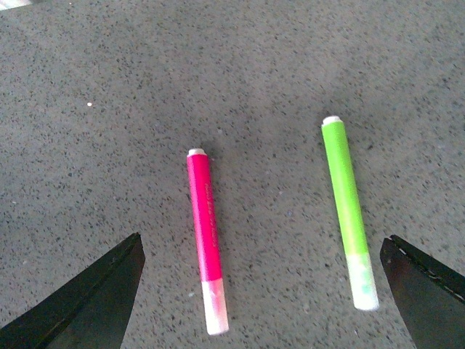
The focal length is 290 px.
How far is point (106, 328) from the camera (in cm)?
7.8
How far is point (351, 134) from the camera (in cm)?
21.1
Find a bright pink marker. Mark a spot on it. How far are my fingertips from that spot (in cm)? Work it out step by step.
Where the fingertips would meet: pixel (255, 243), depth ≈ 10.0 cm
Bright pink marker: pixel (197, 159), depth ≈ 21.6 cm
Forward = object depth - fingertip depth = 21.6 - 10.0 = 11.6 cm
Right of the fingertips ≈ -3.4 cm
Down from the fingertips ≈ -3.6 cm
Distance = √(forward² + right² + down²) = √(11.6² + (-3.4)² + (-3.6)²) = 12.6 cm
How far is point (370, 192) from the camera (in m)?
0.20
